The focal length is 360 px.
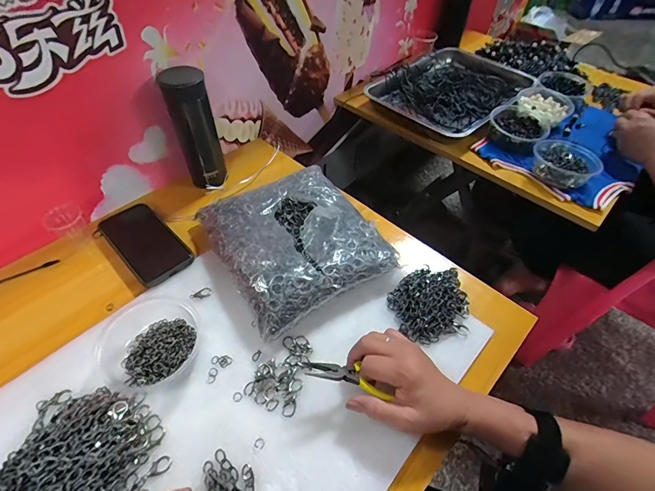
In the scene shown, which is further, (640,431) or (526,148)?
(640,431)

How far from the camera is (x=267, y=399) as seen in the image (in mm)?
412

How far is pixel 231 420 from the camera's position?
39.7 centimetres

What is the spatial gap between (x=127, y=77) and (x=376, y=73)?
560 mm

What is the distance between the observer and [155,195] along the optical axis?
2.048ft

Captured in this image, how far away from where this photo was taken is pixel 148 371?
1.373 feet

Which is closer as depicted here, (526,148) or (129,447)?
(129,447)

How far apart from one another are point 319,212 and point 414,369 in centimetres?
25.4

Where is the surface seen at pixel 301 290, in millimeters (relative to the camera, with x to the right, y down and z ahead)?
(-33, 57, 451)

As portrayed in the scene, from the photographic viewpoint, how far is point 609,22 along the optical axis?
50.65 inches

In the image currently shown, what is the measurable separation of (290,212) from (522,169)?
45.0cm

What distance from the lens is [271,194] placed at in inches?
22.91

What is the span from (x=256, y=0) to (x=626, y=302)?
0.87 m

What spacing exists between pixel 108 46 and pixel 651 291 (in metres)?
0.95

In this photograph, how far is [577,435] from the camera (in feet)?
1.16

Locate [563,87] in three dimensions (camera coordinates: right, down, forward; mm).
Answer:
(520, -349, 783)

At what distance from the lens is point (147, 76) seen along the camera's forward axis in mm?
540

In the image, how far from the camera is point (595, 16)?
129.9 centimetres

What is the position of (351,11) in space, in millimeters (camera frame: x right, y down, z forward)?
(52, -495, 754)

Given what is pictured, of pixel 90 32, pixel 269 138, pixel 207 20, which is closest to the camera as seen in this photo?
pixel 90 32

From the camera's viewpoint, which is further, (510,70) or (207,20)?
(510,70)

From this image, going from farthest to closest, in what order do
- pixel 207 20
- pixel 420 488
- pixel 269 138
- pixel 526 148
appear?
pixel 269 138
pixel 526 148
pixel 207 20
pixel 420 488

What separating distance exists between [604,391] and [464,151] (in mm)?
720
